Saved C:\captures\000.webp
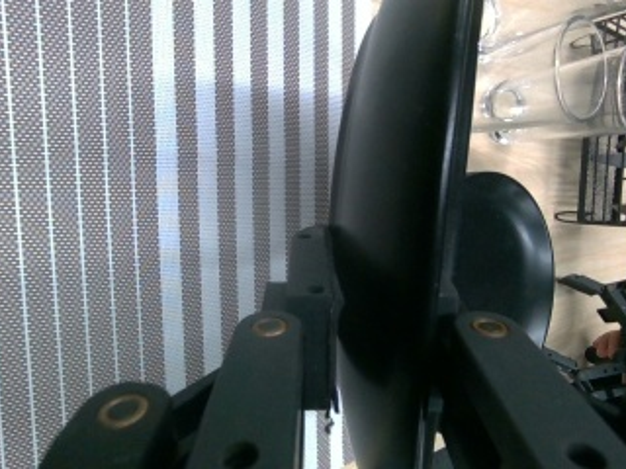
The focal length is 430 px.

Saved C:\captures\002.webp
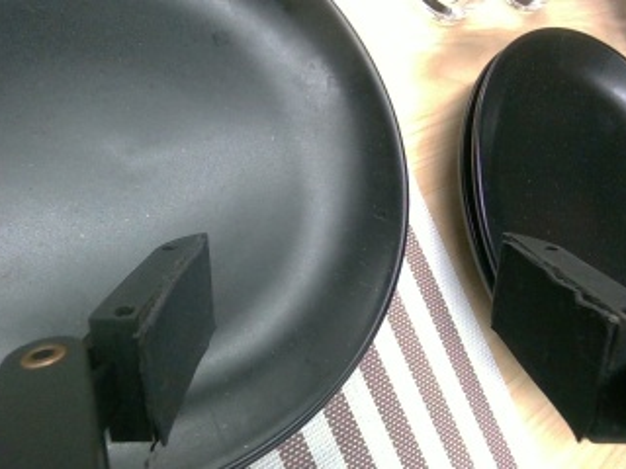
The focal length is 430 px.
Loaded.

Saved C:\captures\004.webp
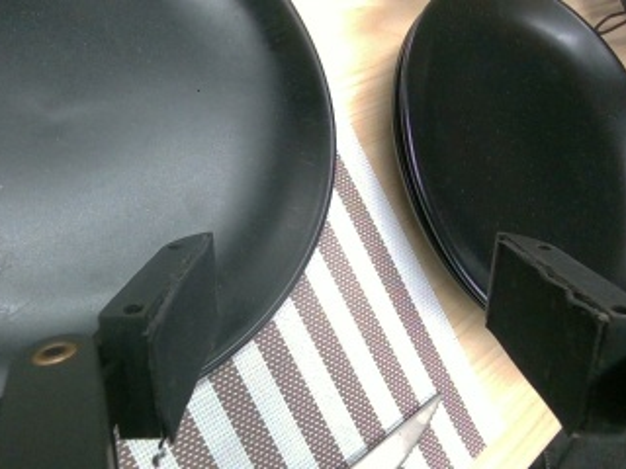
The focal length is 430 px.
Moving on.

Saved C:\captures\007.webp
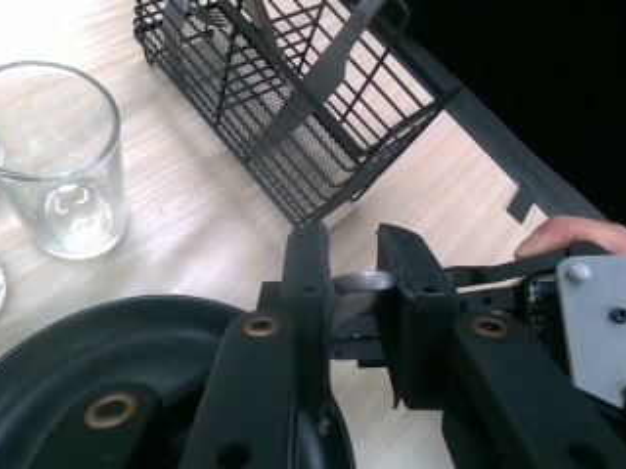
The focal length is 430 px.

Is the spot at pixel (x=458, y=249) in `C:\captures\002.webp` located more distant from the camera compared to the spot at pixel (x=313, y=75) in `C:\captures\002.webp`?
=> yes
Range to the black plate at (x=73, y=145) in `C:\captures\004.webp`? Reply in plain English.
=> The photo places the black plate at (x=73, y=145) in `C:\captures\004.webp` at a depth of 152 millimetres.
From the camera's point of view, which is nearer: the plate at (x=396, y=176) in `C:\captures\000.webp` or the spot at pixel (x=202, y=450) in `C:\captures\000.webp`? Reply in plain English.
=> In the depth comparison of the plate at (x=396, y=176) in `C:\captures\000.webp` and the spot at pixel (x=202, y=450) in `C:\captures\000.webp`, the closer one is the spot at pixel (x=202, y=450) in `C:\captures\000.webp`.
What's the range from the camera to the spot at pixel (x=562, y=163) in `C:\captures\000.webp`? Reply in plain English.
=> From the lens, the spot at pixel (x=562, y=163) in `C:\captures\000.webp` is about 460 millimetres away.
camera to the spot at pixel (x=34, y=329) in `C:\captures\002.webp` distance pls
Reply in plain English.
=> The spot at pixel (x=34, y=329) in `C:\captures\002.webp` appears at a camera distance of 126 millimetres.
